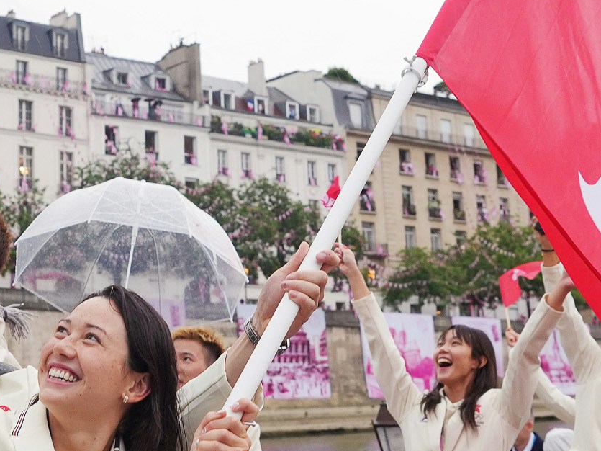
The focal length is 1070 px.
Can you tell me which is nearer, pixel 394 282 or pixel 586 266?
pixel 586 266

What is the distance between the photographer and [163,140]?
177 feet

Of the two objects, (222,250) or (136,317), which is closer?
(136,317)

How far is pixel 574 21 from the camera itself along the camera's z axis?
341cm

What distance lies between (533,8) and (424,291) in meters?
48.6

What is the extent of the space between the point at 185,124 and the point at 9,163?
9299 millimetres

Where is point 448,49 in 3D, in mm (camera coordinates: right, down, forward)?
(458, -541, 3311)

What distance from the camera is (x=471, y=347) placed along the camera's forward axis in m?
5.09

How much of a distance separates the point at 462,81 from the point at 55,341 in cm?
147

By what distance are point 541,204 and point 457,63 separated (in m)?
0.51

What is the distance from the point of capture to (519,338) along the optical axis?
15.6 feet

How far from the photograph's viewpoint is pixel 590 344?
17.7 feet

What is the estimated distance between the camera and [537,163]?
3230 mm

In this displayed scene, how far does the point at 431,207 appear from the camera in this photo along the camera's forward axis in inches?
2427

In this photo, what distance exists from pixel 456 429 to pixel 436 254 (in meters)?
51.2

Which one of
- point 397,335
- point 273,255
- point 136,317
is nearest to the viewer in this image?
point 136,317

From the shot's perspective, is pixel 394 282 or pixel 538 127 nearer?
pixel 538 127

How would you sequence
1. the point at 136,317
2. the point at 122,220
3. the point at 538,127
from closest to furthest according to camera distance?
the point at 136,317 < the point at 538,127 < the point at 122,220

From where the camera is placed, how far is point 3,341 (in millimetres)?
3655

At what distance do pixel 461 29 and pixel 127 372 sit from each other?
1.52 metres

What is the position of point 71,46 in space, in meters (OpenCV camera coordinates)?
(-11.14, -8.71, 53.14)

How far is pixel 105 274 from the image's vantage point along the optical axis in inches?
211

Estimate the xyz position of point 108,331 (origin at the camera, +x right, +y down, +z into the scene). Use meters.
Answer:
(-0.46, 0.25, 2.60)
